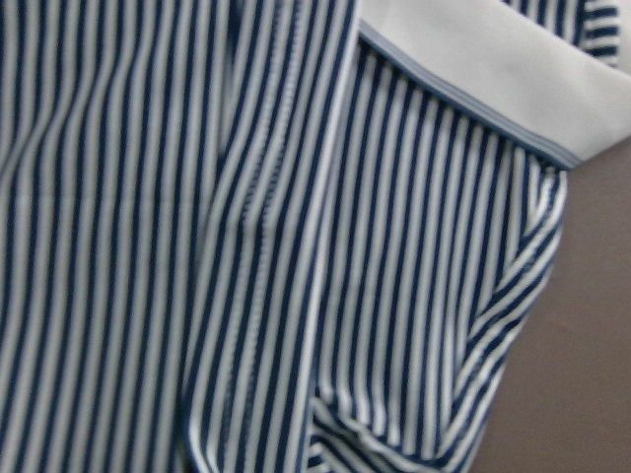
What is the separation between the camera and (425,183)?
15.7cm

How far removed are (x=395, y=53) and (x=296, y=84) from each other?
0.04 metres

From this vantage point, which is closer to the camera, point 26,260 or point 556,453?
point 26,260

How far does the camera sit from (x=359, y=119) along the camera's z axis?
157 mm

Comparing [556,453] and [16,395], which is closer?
[16,395]

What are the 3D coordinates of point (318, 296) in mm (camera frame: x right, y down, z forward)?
(1, 20, 148)

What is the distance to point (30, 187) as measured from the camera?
0.468 ft

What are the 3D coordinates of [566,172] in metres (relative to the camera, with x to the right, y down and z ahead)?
(0.092, -0.023, 0.167)

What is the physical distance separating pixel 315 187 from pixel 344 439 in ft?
0.28

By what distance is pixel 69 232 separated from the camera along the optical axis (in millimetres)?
143

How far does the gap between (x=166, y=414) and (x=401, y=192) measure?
0.11 m

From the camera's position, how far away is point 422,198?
0.16m

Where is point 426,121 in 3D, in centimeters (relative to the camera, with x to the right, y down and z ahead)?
(3.8, -4.0, 15.9)

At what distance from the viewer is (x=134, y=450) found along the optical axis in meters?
0.14

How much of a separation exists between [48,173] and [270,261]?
0.247 ft

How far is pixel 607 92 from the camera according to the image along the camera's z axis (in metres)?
0.15

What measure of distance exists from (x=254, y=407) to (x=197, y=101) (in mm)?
100

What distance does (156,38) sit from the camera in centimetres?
14.9

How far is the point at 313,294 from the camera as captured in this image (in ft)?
0.48

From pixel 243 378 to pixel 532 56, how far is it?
0.476 ft
